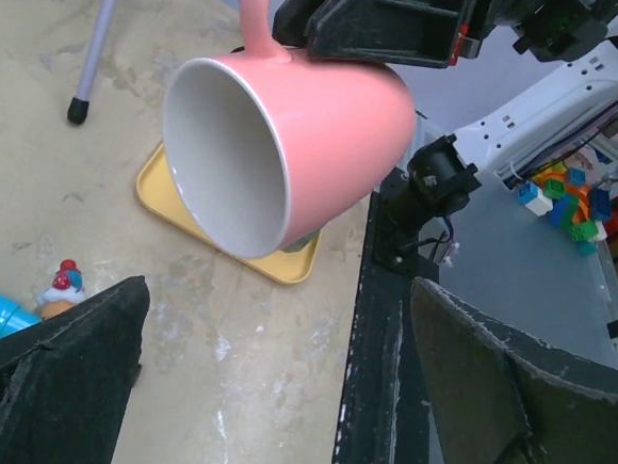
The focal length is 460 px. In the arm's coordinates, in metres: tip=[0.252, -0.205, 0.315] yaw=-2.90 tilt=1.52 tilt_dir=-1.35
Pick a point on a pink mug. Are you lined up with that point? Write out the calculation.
Pink mug: at (288, 127)
Going straight down, the gripper lands at: (116, 454)
Offset right in the image ≈ -0.009 m (as if seen from straight overhead; perspective puts the point's pixel right of the landing spot)
Offset up in the image ≈ 0.047 m
Image right, in the arm's axes = (cos(yaw), sin(yaw)) = (cos(-2.90), sin(-2.90)) = (-0.971, -0.239)
Image up, in the arm's axes = (-sin(yaw), cos(yaw)) = (0.239, -0.971)
Move = offset right × image right + offset up × image up = -0.009 × (-0.971, -0.239) + 0.047 × (0.239, -0.971) = (0.020, -0.043) m
Goal = tip + move = (0.252, -0.205) + (0.020, -0.043) = (0.272, -0.248) m
Length of the move = √(0.020² + (-0.043)²) = 0.047 m
Lined up (within 0.02 m)? 0.047 ≥ 0.02, so no
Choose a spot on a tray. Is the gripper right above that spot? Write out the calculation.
Tray: at (285, 267)
Going straight down, the gripper lands at: (116, 454)
Offset right in the image ≈ 0.140 m
Offset up in the image ≈ 0.210 m
Image right, in the arm's axes = (cos(yaw), sin(yaw)) = (cos(-2.90), sin(-2.90)) = (-0.971, -0.239)
Image up, in the arm's axes = (-sin(yaw), cos(yaw)) = (0.239, -0.971)
Move = offset right × image right + offset up × image up = 0.140 × (-0.971, -0.239) + 0.210 × (0.239, -0.971) = (-0.086, -0.237) m
Goal = tip + move = (0.252, -0.205) + (-0.086, -0.237) = (0.166, -0.442) m
Length of the move = √((-0.086)² + (-0.237)²) = 0.252 m
Lined up (within 0.02 m)? 0.252 ≥ 0.02, so no
